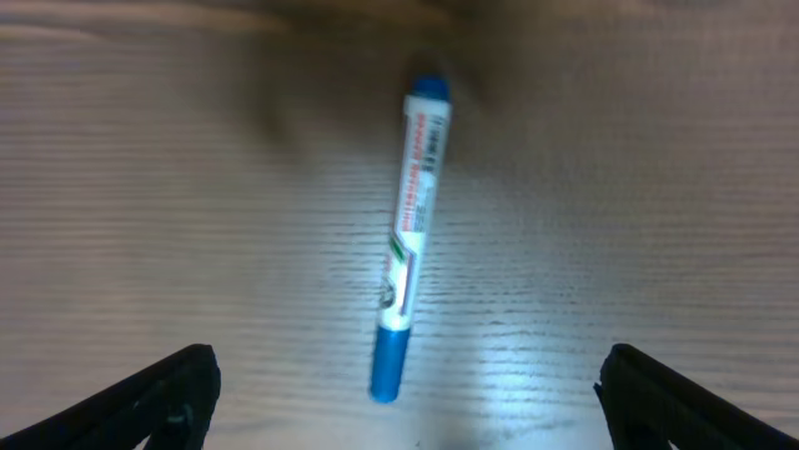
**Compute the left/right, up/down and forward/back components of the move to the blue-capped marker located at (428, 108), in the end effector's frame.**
1.0 centimeters to the right, 4.6 centimeters up and 7.6 centimeters forward

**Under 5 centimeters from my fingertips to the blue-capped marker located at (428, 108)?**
no

